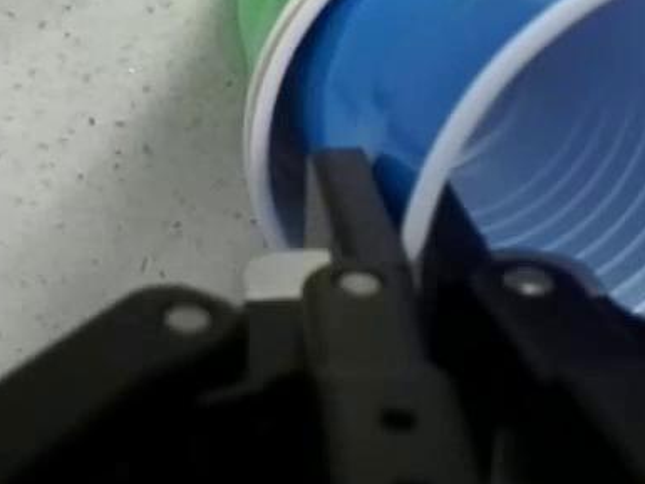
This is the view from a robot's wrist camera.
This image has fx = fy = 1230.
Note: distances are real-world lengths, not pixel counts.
What distance separates point (x=170, y=161) from point (x=220, y=339)? Reply in plain English.
=> Straight line: 24.5 cm.
Is point (x=220, y=339) less than 5.2 cm out from the lens?
=> no
how far away is point (x=525, y=205) from point (x=361, y=282)
Reply in plain English.
=> approx 11.0 cm
60 cm — is point (x=170, y=161) closer than that to the camera?
=> yes
In three-dimensional space, how far apart are point (x=495, y=317) and point (x=473, y=15)? Reply in plain English.
=> Estimated: 4.7 cm.
